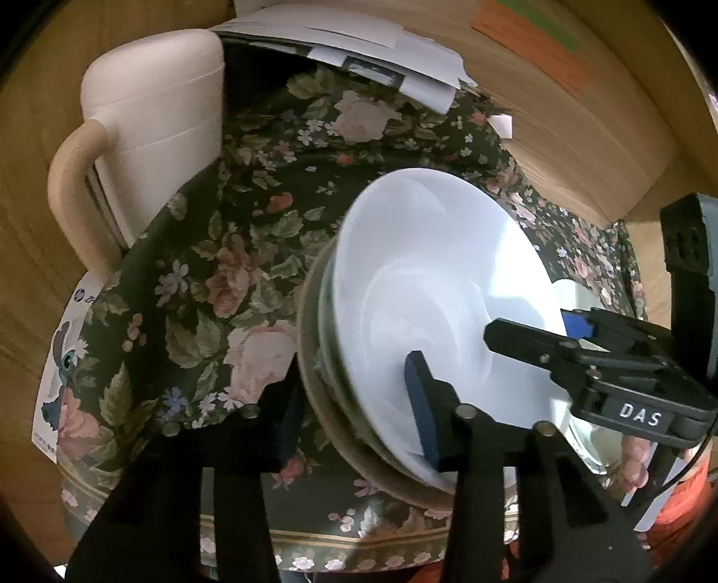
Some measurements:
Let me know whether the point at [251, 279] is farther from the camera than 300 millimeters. no
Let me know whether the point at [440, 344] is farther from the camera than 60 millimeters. yes
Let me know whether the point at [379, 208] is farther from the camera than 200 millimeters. no
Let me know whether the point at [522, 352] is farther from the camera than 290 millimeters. no
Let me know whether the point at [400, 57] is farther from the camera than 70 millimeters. yes
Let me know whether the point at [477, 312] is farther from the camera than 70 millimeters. yes
